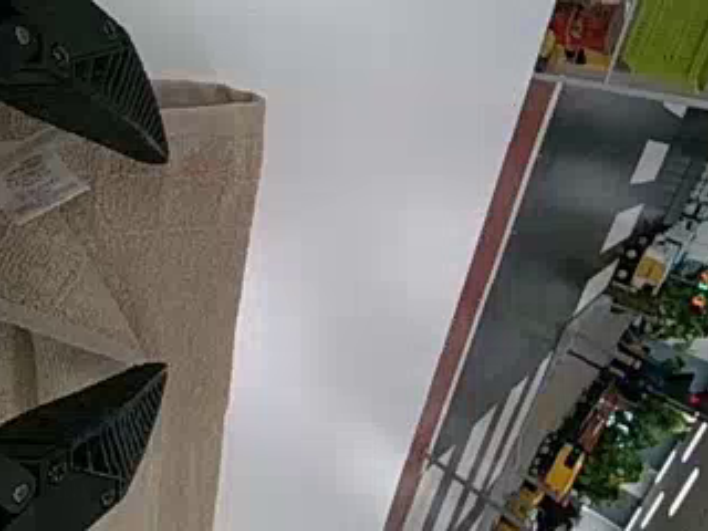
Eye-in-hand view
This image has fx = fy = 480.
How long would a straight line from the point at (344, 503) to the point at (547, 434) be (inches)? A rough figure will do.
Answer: 341 in.
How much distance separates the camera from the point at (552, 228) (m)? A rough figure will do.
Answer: 3.88 m.
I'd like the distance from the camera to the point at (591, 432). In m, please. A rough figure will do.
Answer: 9.10 m.
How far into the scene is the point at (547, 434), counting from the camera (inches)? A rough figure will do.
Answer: 322 in.
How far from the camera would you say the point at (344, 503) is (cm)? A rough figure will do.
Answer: 61 cm.
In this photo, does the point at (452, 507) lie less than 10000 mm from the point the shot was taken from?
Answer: Yes.
